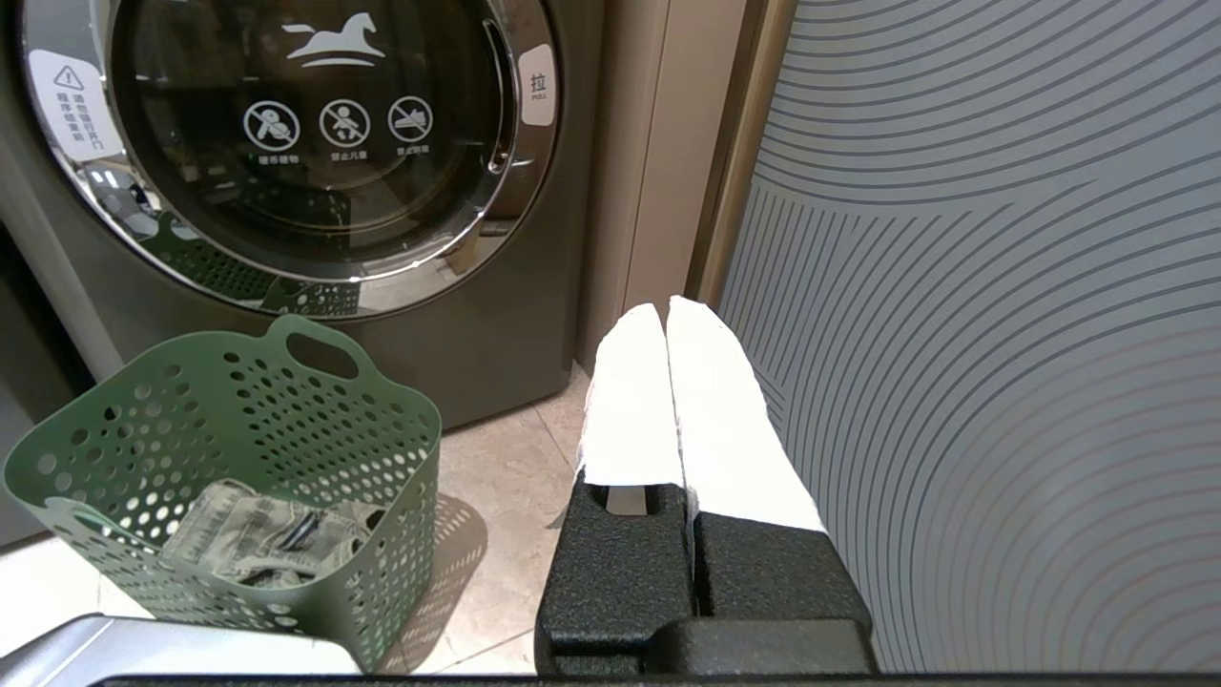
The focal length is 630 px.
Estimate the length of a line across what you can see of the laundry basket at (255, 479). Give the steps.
Actual span ≈ 46.1 cm
Endpoints: (117, 373), (417, 605)
Span in pixels = √((417 - 117)² + (605 - 373)²) = 379 px
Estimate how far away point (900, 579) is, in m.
0.546
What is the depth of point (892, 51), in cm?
43.0
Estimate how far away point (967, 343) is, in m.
0.444
